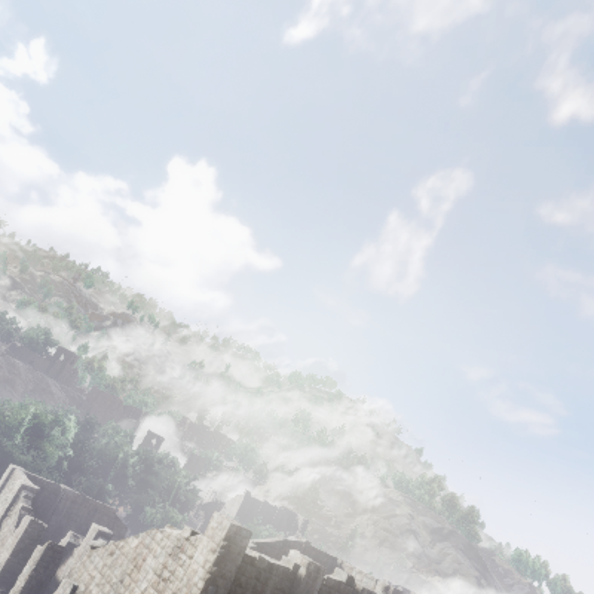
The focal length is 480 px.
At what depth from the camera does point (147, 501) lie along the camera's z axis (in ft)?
226

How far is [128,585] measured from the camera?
20779 millimetres

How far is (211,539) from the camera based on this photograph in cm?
1860

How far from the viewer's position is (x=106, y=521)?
43.5 meters

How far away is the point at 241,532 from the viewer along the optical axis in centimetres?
1877

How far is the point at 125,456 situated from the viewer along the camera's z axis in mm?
69070

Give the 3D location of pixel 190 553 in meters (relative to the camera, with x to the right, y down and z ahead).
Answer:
(-4.61, 10.96, 19.34)

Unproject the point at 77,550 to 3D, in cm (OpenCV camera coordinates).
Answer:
(-1696, 1957, 3402)

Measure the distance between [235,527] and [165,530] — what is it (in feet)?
15.7

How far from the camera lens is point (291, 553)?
860 inches

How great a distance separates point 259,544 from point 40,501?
72.8ft

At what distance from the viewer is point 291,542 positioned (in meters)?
33.1

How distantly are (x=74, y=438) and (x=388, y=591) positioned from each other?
140 feet

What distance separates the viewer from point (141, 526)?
67.7 m

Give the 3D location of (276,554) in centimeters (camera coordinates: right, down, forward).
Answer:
(-161, 1797, 3219)
